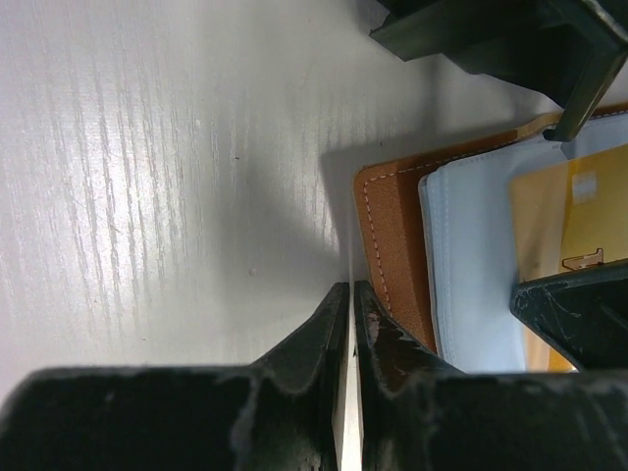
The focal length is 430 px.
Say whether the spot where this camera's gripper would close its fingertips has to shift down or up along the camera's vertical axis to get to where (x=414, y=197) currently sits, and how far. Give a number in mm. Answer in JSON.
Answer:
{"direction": "up", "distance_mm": 31}

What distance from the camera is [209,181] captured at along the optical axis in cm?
12.9

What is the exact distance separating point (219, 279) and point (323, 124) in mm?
58

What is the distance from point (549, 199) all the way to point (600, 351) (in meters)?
0.049

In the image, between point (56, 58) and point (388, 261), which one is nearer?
point (56, 58)

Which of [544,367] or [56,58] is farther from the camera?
[544,367]

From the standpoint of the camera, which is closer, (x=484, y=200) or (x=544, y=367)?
(x=484, y=200)

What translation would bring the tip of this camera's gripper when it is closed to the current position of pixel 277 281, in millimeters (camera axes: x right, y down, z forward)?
(-25, -4, -7)

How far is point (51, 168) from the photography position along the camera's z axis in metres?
0.120

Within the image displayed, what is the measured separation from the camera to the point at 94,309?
0.436 ft

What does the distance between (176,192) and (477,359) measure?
0.363 ft

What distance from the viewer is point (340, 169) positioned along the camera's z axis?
0.443 ft

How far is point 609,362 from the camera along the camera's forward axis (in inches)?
4.34

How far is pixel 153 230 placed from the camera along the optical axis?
130mm

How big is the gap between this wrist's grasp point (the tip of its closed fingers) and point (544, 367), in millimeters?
79

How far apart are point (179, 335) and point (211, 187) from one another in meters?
0.049

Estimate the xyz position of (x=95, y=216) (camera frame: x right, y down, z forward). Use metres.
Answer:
(-0.061, -0.005, 0.126)

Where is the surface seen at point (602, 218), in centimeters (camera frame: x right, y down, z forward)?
(9.8, -0.6, 13.4)

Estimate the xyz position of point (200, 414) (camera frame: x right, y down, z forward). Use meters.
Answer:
(-0.008, 0.013, 0.032)

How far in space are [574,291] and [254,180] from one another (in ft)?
0.329

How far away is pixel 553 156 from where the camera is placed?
0.130m

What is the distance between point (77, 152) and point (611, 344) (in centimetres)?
15.5

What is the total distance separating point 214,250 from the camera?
135mm

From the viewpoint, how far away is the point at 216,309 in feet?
0.460

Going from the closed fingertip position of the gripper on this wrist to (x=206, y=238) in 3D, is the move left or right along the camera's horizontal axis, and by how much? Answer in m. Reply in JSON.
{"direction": "left", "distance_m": 0.046}
